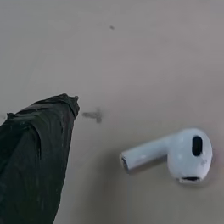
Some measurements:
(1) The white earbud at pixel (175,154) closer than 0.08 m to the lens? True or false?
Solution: false
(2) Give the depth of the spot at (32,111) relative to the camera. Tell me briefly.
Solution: The spot at (32,111) sits 0.085 m from the camera.
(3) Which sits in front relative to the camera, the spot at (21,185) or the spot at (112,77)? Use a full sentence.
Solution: Looking at the spot at (21,185) and the spot at (112,77), the camera sits closer to the spot at (21,185).
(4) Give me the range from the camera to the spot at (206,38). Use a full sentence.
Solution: The z-distance from the camera to the spot at (206,38) is 0.164 m.
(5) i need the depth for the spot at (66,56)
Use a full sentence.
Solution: Along the camera's viewing axis, the spot at (66,56) is 0.168 m out.
